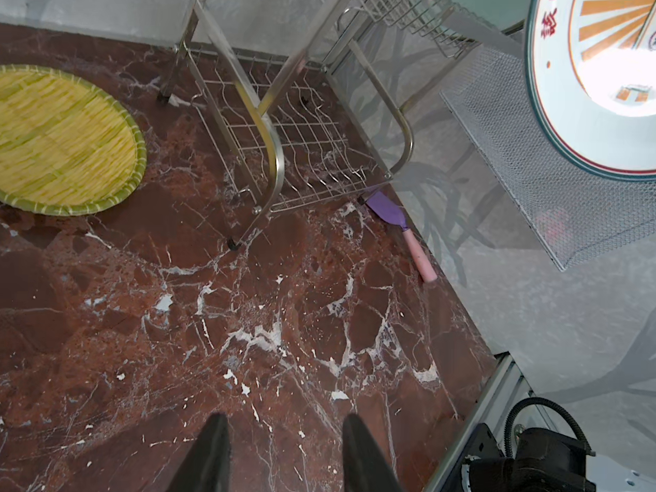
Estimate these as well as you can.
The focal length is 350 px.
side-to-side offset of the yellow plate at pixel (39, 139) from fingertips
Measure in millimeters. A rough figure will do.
262 mm to the left.
